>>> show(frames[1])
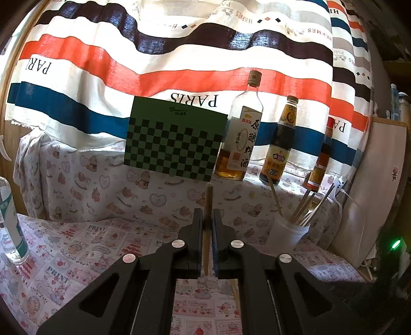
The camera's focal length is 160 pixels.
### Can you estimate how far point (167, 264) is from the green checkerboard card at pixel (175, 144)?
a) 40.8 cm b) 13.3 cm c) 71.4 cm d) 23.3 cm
d)

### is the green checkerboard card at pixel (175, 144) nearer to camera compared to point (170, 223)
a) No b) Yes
b)

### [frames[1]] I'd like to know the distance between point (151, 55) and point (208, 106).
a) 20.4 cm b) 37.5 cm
a)

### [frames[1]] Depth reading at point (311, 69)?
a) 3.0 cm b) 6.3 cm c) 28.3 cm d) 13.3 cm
c)

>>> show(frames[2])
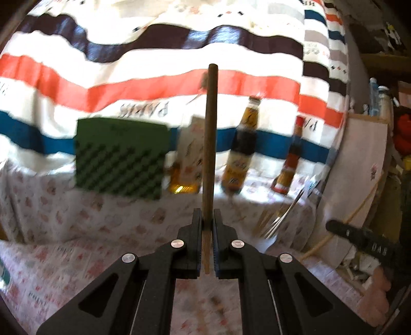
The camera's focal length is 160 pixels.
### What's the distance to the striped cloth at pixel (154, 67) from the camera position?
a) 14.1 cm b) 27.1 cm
b)

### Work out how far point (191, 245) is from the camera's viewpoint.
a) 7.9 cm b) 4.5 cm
a)

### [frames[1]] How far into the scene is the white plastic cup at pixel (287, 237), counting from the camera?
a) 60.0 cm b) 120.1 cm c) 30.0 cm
c)

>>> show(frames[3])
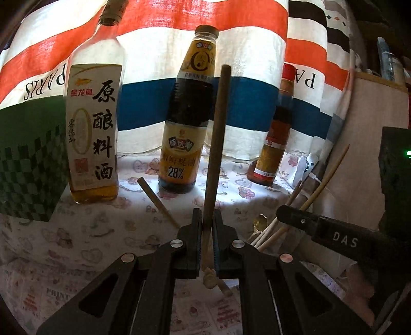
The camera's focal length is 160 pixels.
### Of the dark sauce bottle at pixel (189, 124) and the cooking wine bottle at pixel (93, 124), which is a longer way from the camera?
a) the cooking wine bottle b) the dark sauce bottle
b)

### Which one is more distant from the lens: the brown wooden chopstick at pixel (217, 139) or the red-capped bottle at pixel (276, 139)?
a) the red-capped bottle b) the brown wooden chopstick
a)

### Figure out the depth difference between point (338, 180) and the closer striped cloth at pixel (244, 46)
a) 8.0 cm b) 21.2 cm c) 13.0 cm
c)

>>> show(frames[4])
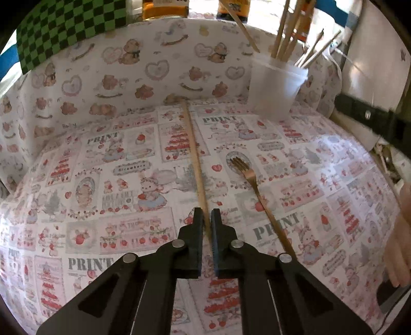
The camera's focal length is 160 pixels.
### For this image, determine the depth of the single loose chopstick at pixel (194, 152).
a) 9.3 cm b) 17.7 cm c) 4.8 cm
b)

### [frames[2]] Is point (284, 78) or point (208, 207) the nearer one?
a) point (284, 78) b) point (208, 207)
b)

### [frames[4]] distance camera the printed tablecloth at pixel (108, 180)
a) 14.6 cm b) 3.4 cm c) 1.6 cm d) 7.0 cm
a)

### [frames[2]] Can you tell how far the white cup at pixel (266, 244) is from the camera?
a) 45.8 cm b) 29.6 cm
b)

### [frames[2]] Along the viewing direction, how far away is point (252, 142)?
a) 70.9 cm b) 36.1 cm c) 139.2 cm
b)

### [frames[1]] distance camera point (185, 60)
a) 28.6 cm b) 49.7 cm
a)

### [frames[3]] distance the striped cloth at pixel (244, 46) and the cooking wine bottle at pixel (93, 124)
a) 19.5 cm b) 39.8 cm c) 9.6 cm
a)

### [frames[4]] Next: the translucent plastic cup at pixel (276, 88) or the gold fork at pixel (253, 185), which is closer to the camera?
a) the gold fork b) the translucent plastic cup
a)

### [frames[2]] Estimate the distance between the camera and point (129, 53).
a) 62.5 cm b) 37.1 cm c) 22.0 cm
c)

